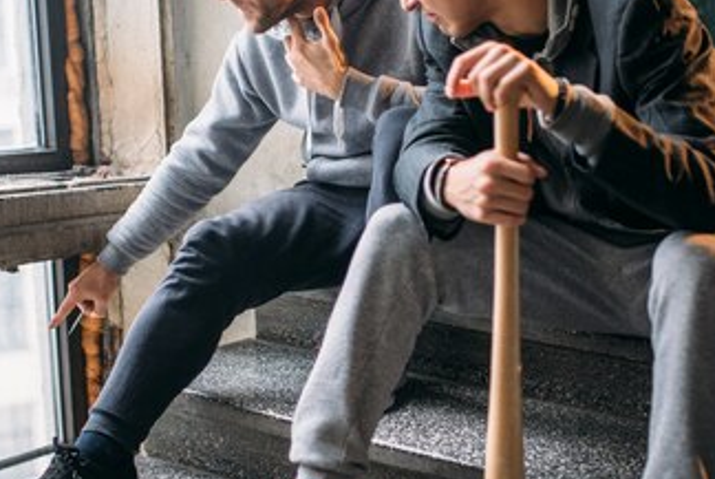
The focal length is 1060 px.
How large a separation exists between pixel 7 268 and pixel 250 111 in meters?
0.92

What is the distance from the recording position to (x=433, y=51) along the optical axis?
2026 mm

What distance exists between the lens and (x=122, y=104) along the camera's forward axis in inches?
129

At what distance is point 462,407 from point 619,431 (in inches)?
13.0

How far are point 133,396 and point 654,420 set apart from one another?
101 centimetres

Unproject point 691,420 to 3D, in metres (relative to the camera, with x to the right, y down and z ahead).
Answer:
(0.46, 0.25, 1.43)

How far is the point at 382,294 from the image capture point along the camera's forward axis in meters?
1.78

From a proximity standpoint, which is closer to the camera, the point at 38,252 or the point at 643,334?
the point at 643,334

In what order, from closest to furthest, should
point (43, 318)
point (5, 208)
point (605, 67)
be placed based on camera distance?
point (605, 67), point (5, 208), point (43, 318)

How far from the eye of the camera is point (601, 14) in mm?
1744

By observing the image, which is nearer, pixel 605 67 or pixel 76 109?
pixel 605 67

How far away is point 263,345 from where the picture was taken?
2658 mm

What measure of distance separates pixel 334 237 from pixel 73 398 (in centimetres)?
151

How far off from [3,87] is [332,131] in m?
1.32

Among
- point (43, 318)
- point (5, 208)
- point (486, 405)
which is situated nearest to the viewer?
point (486, 405)

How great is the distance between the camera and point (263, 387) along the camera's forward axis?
2.33 metres

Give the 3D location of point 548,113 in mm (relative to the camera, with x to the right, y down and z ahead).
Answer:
(267, -176, 1472)

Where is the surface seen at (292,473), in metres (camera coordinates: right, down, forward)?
(-0.13, 0.48, 2.21)

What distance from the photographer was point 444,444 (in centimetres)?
197

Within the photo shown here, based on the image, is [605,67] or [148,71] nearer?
[605,67]

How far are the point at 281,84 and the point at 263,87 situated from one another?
0.15ft

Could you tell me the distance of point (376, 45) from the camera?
2342 mm

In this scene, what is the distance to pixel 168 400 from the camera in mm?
2081
